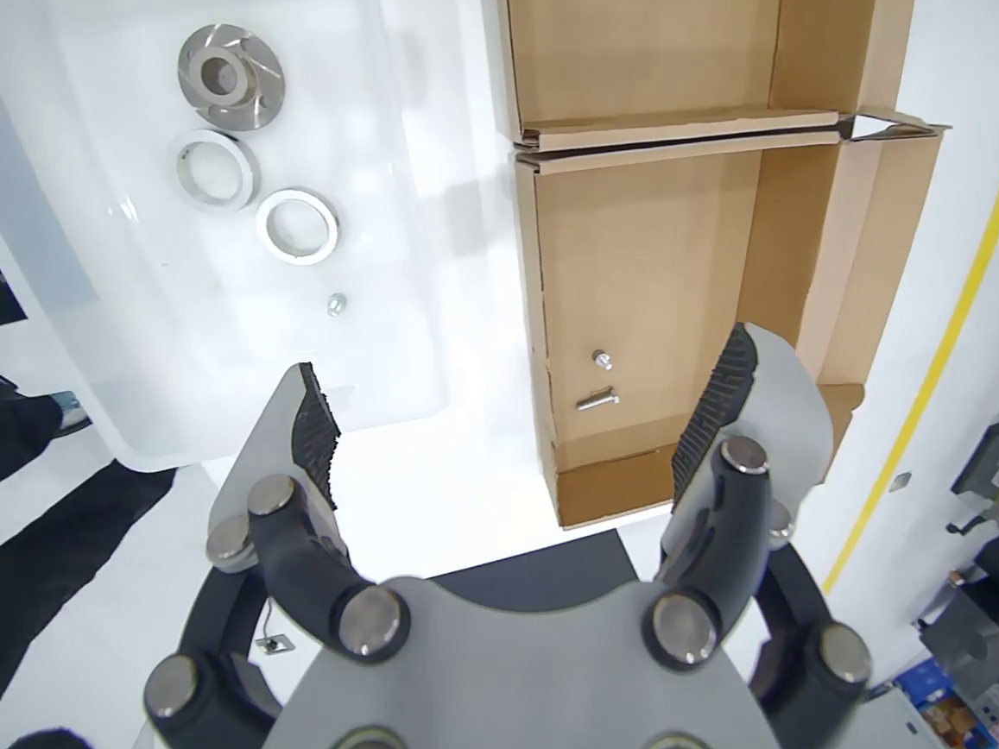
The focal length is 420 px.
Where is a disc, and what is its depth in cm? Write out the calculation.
Location: (230, 78)
Edge pixels: (231, 24), (231, 130)
Span in the image = 130 - 24 = 106 px
Physical span ≈ 5.6 cm
Depth = focal length × physical span / span in the image = 420 × 5.6 / 106 = 22.2 cm
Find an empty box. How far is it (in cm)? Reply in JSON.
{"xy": [637, 6], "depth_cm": 25.9}
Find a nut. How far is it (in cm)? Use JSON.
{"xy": [334, 302], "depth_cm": 30.8}
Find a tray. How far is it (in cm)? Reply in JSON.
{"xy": [87, 263], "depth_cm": 26.1}
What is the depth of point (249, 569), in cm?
8.0
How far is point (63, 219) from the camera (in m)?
0.25
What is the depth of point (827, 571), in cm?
229.4
